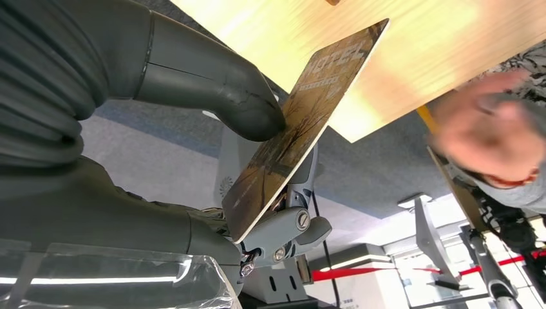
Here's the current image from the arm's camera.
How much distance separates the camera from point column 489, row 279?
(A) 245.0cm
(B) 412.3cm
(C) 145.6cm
(C) 145.6cm
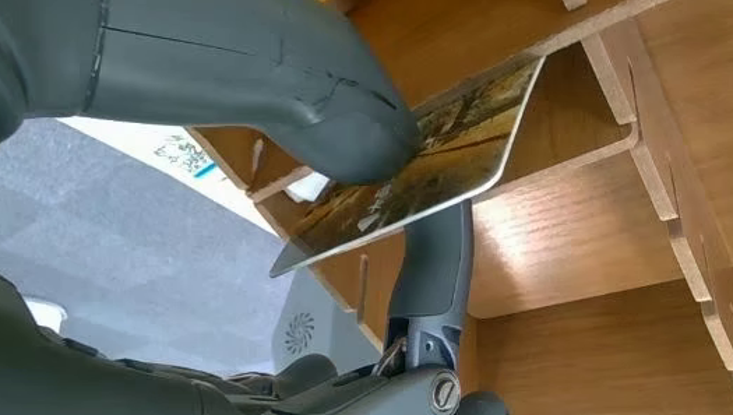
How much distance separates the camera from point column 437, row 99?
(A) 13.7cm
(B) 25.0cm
(A) 13.7cm
